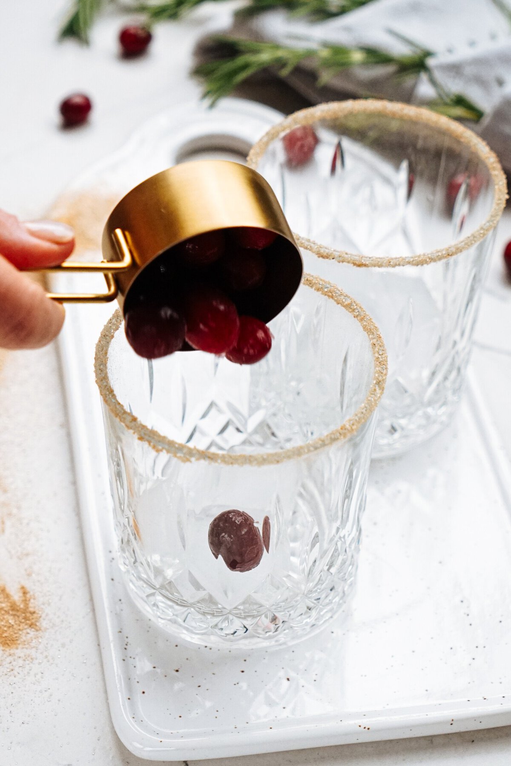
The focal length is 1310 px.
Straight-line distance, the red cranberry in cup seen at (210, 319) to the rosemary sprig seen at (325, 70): 29 centimetres.
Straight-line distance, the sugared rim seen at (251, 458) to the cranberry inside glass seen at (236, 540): 4 centimetres.
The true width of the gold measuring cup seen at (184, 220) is 5 centimetres.
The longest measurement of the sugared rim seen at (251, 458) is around 7 centimetres.
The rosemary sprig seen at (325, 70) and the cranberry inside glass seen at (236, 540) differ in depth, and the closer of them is the cranberry inside glass.
